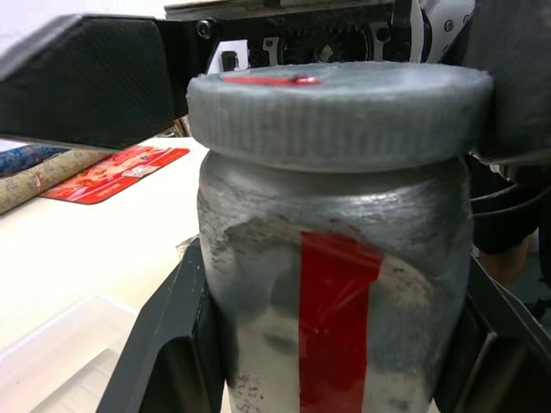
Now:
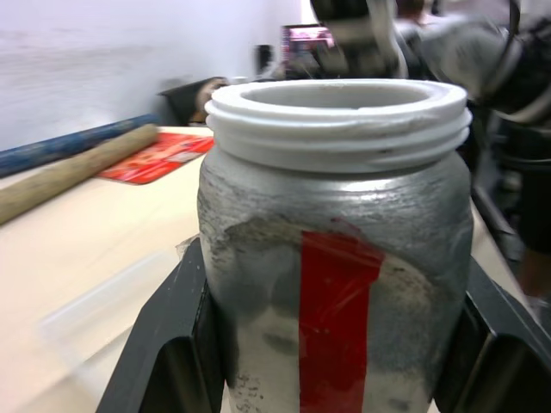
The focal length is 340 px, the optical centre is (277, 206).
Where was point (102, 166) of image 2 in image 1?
[47, 185]
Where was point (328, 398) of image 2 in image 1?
on the gripper
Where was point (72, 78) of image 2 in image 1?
hidden
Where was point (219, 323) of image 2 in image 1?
on the gripper
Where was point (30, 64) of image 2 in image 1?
out of view
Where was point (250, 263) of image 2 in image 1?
on the gripper
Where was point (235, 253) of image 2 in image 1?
on the gripper
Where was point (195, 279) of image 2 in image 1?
on the gripper
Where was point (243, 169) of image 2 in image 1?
moved
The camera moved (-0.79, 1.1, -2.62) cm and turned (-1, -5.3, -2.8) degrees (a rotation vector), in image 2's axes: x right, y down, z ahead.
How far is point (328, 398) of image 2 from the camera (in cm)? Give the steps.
Match in image 1: it moves with the camera, so can't triangulate
Depth ≈ 6.3 cm
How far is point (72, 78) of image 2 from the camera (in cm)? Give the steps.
Match in image 1: hidden, so can't triangulate
Depth ≈ 84.0 cm
